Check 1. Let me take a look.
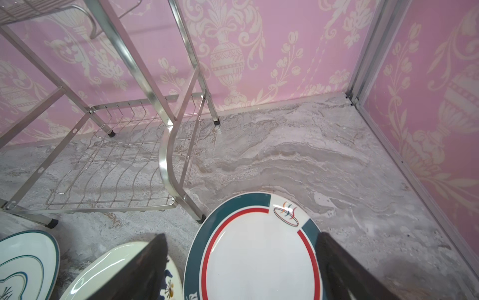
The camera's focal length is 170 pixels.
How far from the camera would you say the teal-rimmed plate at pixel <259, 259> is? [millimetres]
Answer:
250mm
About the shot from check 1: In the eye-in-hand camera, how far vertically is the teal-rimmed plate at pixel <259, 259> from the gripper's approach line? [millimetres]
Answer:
166mm down
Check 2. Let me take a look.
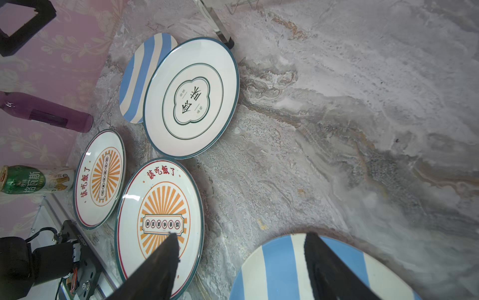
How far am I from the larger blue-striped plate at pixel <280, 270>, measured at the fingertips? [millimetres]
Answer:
133mm
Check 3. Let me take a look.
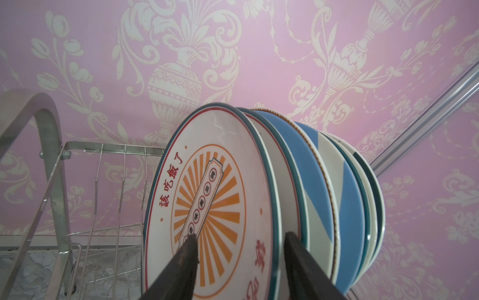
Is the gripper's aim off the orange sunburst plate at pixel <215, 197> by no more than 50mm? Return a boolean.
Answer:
True
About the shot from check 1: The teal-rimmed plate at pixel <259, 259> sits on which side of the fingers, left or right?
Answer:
Right
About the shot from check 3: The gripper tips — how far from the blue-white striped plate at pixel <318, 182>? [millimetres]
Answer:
65mm
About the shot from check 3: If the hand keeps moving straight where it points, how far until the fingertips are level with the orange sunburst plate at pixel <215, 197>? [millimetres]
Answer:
48mm
